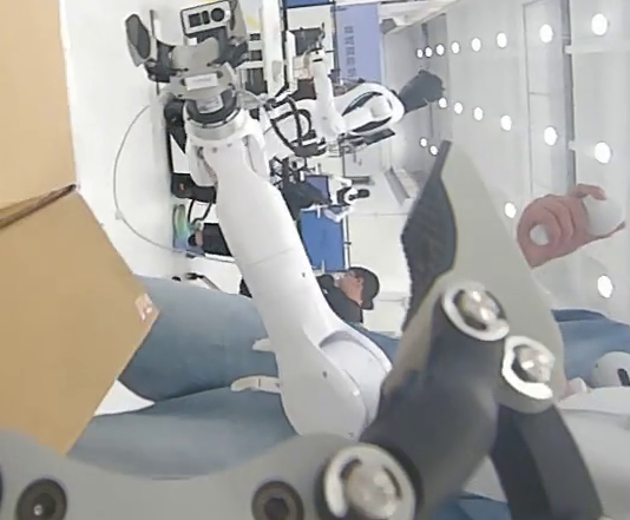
- Who's closer to the camera, pixel (260, 182) or pixel (402, 47)?
[1] pixel (260, 182) [2] pixel (402, 47)
- [1]
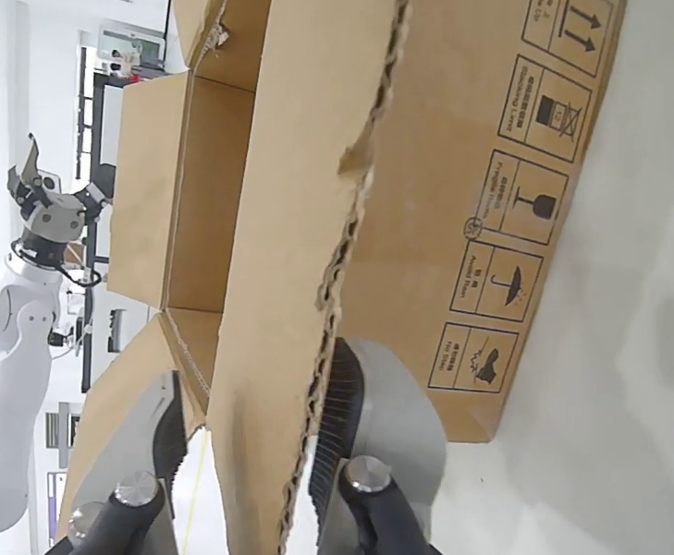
- Who's closer to the camera, pixel (304, 62) or pixel (177, 133)?
[1] pixel (304, 62) [2] pixel (177, 133)
- [1]
